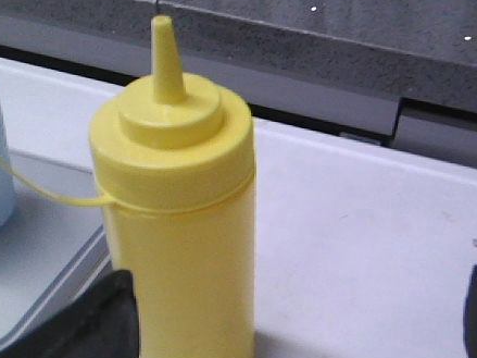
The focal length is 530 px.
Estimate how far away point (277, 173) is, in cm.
44.4
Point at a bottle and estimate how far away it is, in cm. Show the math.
Location: (170, 140)
Edges: (105, 219), (253, 211)
Size in pixels = √((253 - 105)² + (219 - 211)²) = 148 px
Physical size ≈ 5.7 cm
Distance from the camera = focal length · physical size / size in pixels = 530 · 5.7 / 148 = 20.4 cm
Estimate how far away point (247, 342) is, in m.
0.264
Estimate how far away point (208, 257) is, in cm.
21.1
